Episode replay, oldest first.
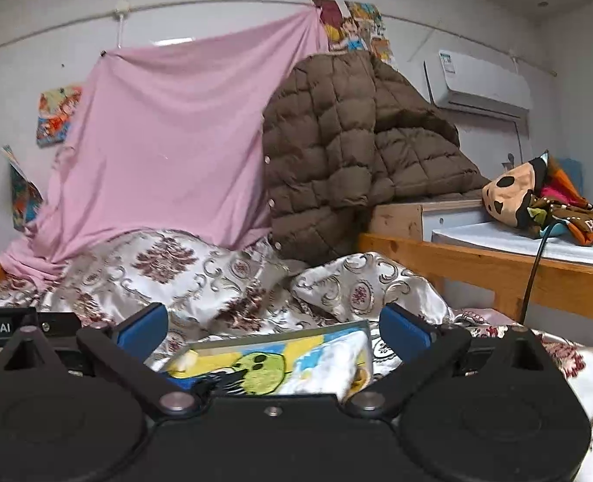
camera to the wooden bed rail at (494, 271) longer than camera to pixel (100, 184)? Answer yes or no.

no

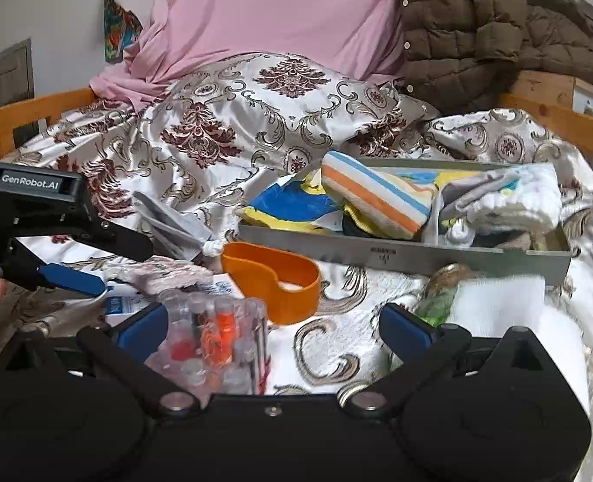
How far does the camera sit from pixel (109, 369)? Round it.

6 cm

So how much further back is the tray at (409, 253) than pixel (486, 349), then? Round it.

19 cm

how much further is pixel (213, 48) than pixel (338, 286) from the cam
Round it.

64 cm

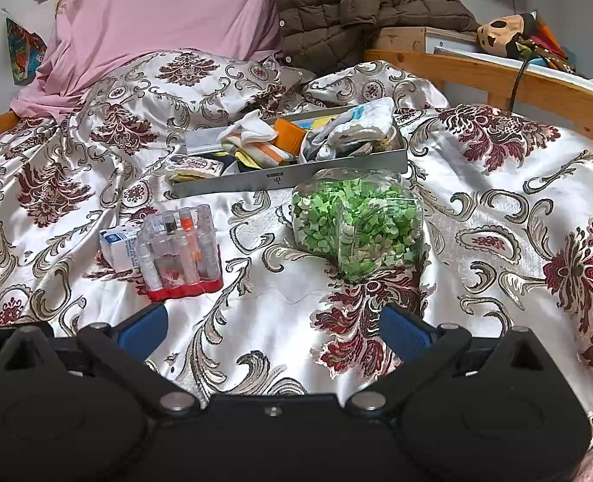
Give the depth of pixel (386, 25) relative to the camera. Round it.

74 cm

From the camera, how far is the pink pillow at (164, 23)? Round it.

93 cm

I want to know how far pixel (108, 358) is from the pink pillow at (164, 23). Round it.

127 cm

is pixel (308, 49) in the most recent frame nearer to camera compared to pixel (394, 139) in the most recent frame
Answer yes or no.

no

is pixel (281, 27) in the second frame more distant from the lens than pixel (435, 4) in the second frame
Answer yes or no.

yes

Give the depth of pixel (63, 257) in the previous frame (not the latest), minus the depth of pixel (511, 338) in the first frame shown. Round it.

20 cm

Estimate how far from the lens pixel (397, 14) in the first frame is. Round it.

156 cm

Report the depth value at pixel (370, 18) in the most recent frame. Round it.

69 cm

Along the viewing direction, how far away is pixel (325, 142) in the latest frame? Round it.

43 cm

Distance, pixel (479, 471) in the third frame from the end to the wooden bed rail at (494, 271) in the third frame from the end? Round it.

43 cm

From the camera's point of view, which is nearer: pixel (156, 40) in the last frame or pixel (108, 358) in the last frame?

pixel (108, 358) in the last frame

